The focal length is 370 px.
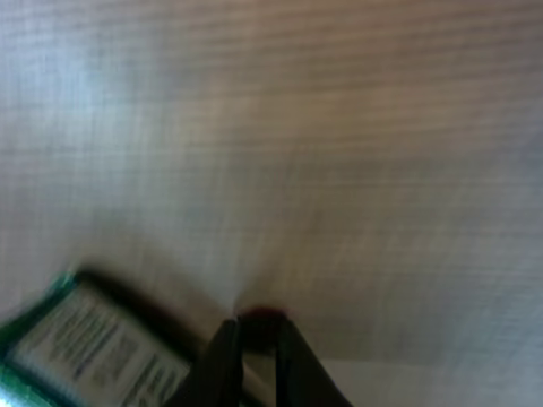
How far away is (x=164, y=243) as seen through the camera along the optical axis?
0.094 metres

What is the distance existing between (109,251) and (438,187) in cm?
8.3

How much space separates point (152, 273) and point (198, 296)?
0.55 inches

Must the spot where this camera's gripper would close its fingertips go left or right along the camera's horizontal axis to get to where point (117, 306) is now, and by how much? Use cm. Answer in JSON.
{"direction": "left", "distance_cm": 3.9}

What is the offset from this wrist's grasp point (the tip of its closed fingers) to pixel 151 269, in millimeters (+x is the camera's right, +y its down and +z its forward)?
(-29, -17, 2)

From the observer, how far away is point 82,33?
0.273 feet

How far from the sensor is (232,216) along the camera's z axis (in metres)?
0.090

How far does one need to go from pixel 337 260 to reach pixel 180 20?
0.066 m

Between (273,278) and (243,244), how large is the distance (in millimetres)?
11

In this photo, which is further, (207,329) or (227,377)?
(207,329)

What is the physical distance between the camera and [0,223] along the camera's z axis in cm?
9.8

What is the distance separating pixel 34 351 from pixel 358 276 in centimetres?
7.8

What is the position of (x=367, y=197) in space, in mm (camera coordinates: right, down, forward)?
(22, -1, 85)

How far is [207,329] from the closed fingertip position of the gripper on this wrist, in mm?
14

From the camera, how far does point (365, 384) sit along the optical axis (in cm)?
9.7

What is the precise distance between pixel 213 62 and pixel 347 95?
0.101 feet

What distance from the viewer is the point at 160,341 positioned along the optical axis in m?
0.098

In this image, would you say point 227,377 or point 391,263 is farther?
point 391,263

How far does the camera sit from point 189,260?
0.310ft

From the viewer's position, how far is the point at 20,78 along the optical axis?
0.287ft

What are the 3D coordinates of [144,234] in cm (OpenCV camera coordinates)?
(-3.3, 0.8, 9.4)

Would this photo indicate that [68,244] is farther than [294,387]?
Yes

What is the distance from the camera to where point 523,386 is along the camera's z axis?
0.303 feet

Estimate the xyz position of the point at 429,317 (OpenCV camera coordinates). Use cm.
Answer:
(3.9, 2.8, 9.1)
